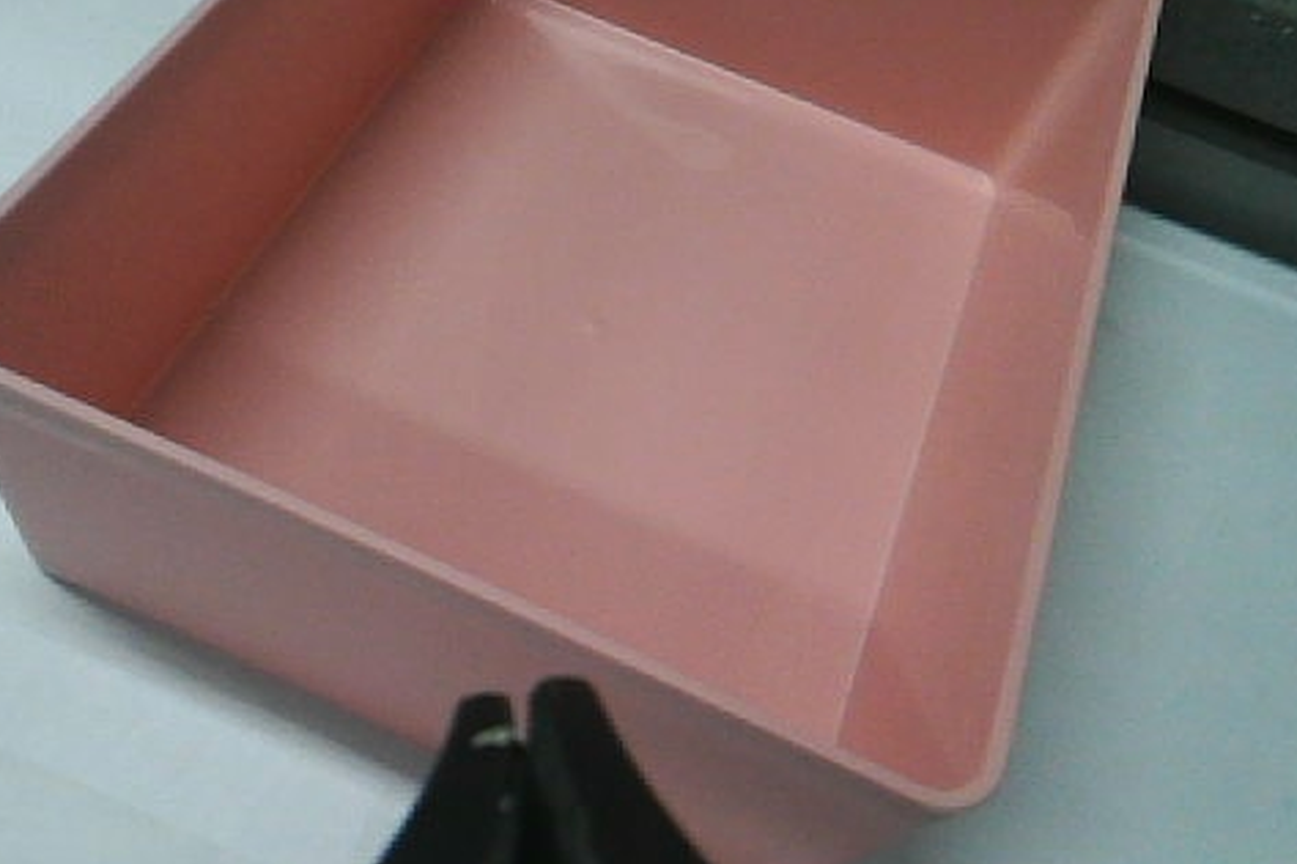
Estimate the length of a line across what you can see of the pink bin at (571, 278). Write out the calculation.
True size ≈ 23.7 cm
Edges: (152, 55), (1062, 471)
Apparent size = sqrt((1062 - 152)^2 + (471 - 55)^2) = 1001 px
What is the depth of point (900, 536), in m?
0.400
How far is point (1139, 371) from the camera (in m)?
0.468
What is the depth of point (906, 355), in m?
0.451
